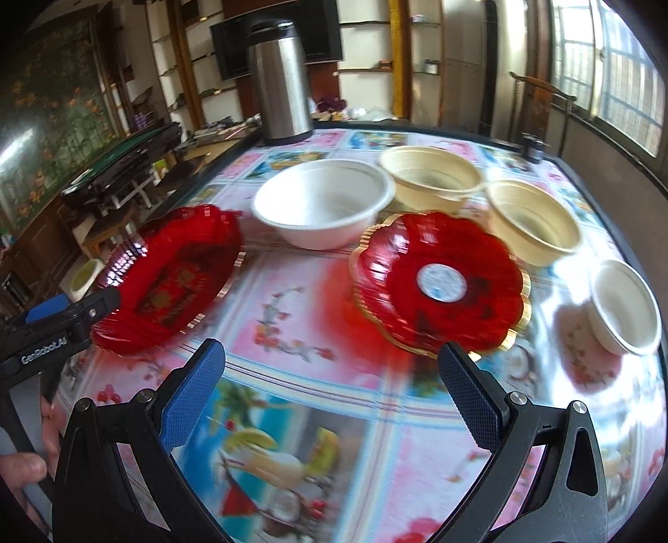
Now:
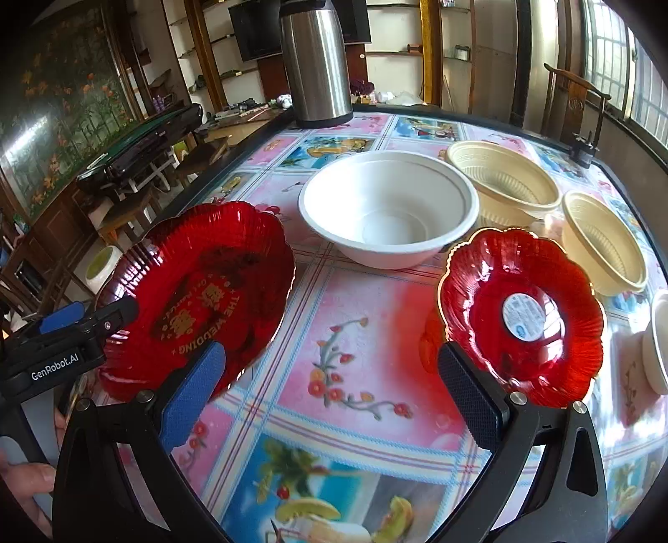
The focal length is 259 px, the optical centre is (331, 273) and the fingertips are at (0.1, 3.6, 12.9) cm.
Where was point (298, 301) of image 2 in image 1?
[250, 277]
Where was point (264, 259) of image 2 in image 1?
[226, 249]
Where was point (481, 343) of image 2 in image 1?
[397, 303]
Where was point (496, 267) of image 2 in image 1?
[413, 242]
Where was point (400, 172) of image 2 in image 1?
[336, 176]
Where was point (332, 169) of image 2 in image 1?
[280, 177]
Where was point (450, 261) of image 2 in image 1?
[368, 238]
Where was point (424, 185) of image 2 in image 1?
[357, 184]
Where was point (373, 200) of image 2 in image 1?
[315, 200]
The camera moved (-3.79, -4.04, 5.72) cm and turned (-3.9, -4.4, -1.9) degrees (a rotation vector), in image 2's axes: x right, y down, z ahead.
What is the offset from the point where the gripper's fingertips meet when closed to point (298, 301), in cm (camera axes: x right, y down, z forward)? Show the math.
In image 1: (250, 277)
Lens distortion: small
With the camera's turn undone = (250, 277) rotated by (3.9, 4.4, 1.9) degrees = (271, 257)
Disparity in y = 257 - 301 = -44 px
Pixels from centre = 257 - 273 = -16 px
Depth = (focal length * move down - pixels from centre * move ahead) / disparity = (259 * (-4.04) - (-16) * 5.72) / (-44) = (-1046.36 - (-91.52)) / (-44) = -954.84 / (-44) = 21.7 cm
Right of the camera = (x - centre x) * depth / focal length = (298 - 331) * 21.7 / 259 = -2.8 cm
Down from the camera = (y - centre y) * depth / focal length = (301 - 273) * 21.7 / 259 = 2.3 cm
From the fingertips = (right, down, depth) - fingertips = (-2.8, 2.3, 21.7) - (0.1, 3.6, 12.9) = (-2.9, -1.3, 8.8) cm
Between the fingers? no
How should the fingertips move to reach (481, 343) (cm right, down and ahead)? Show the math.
In image 1: (397, 303)
Lens distortion: too large to triangulate
Depth ~ 16.7 cm
Right of the camera ~ 11.5 cm
Down from the camera ~ 5.4 cm
From the fingertips = (right, down, depth) - fingertips = (11.5, 5.4, 16.7) - (0.1, 3.6, 12.9) = (11.4, 1.8, 3.8) cm
Between the fingers? no
